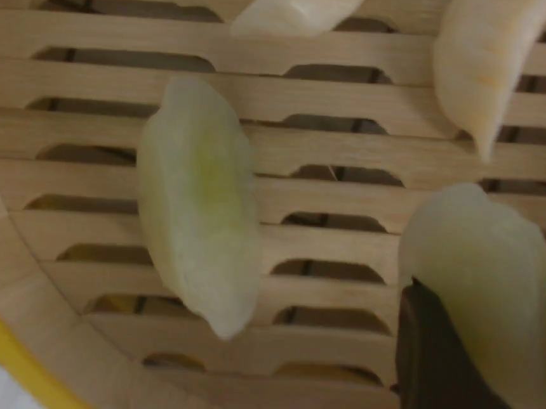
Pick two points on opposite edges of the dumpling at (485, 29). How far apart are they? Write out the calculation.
Physical size ~ 2.4 cm
Endpoints: (448, 8), (528, 53)
Apparent size = sqrt((528 - 448)**2 + (53 - 8)**2) = 92 px
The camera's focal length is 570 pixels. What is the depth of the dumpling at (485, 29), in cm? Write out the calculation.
Distance from the camera = focal length * physical size / apparent size = 570 * 2.4 / 92 = 14.9 cm
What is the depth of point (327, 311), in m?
0.167
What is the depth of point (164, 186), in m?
0.140
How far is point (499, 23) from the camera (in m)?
0.143
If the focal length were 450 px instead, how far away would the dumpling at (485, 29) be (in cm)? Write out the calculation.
Distance from the camera = focal length * physical size / apparent size = 450 * 2.4 / 92 = 11.7 cm
